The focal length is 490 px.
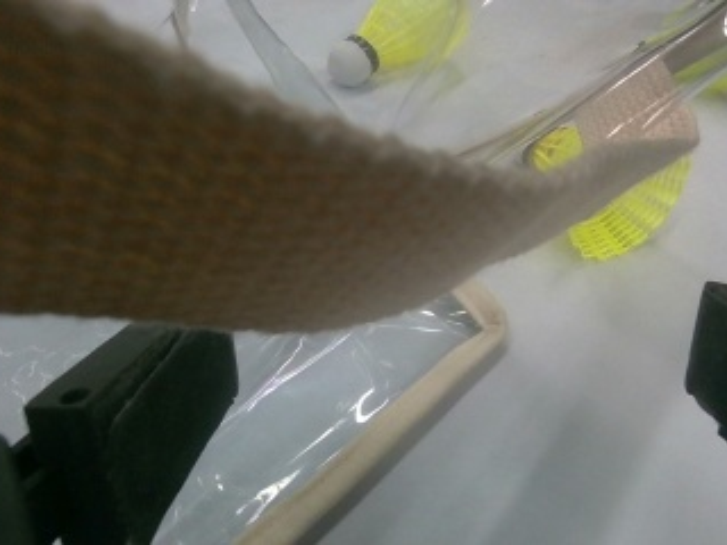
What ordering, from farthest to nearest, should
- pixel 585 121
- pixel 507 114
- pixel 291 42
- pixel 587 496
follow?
pixel 291 42
pixel 507 114
pixel 587 496
pixel 585 121

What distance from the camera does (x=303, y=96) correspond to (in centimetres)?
29.0

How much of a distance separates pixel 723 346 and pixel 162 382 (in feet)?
0.287

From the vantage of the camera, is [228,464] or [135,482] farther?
[228,464]

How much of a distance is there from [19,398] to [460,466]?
139mm

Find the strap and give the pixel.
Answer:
(214, 205)

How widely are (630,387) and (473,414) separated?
0.200 ft

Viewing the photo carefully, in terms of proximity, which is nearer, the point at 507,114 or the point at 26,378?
the point at 26,378

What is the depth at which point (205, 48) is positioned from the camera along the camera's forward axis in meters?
0.316

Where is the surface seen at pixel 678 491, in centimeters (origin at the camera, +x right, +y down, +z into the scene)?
(10.1, 7.0, 14.7)

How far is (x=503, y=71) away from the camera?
0.323 metres

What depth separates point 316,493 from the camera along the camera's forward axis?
0.452 ft

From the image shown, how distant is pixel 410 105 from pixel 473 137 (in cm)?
4.4

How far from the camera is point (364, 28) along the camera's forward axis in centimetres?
28.4

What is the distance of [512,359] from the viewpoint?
17.7cm

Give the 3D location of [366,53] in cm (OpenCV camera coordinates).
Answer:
(0.3, -12.5, 28.2)

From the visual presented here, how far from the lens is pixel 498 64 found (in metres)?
0.329

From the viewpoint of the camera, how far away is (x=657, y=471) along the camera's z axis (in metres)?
0.151
